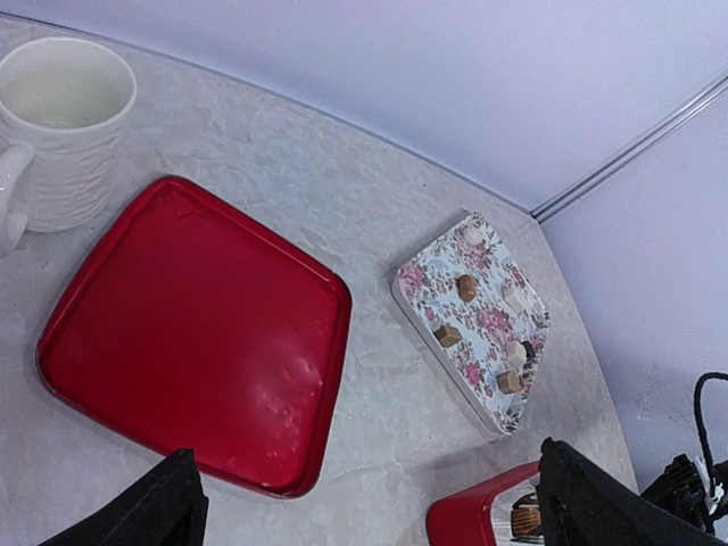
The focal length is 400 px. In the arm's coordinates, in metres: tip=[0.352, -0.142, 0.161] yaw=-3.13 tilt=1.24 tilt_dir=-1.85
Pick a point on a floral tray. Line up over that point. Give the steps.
Floral tray: at (425, 283)
Going straight down, the gripper lands at: (198, 502)
Offset right in the picture: about 0.201 m
Offset up in the picture: about 0.243 m
Picture right, in the arm's axes = (cos(yaw), sin(yaw)) = (cos(-3.13), sin(-3.13)) = (-1.000, -0.012)
Picture up, in the arm's axes = (-sin(yaw), cos(yaw)) = (0.012, -1.000)
Move = offset right * picture right + offset up * picture up = 0.201 * (-1.000, -0.012) + 0.243 * (0.012, -1.000) = (-0.198, -0.245) m
New position = tip + move = (0.352, -0.142) + (-0.198, -0.245) = (0.154, -0.387) m
Distance to move = sqrt((-0.198)^2 + (-0.245)^2) = 0.315 m
Lined up before moving (within 0.02 m)? 0.315 >= 0.02, so no
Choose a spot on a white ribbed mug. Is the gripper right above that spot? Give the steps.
White ribbed mug: at (66, 88)
Going straight down, the gripper lands at: (198, 502)
Offset right in the picture: about -0.173 m
Offset up in the picture: about 0.200 m
Picture right, in the arm's axes = (cos(yaw), sin(yaw)) = (cos(-3.13), sin(-3.13)) = (-1.000, -0.012)
Picture up, in the arm's axes = (-sin(yaw), cos(yaw)) = (0.012, -1.000)
Move = offset right * picture right + offset up * picture up = -0.173 * (-1.000, -0.012) + 0.200 * (0.012, -1.000) = (0.175, -0.198) m
New position = tip + move = (0.352, -0.142) + (0.175, -0.198) = (0.527, -0.340) m
Distance to move = sqrt(0.175^2 + (-0.198)^2) = 0.264 m
Lined up (within 0.02 m)? 0.264 >= 0.02, so no
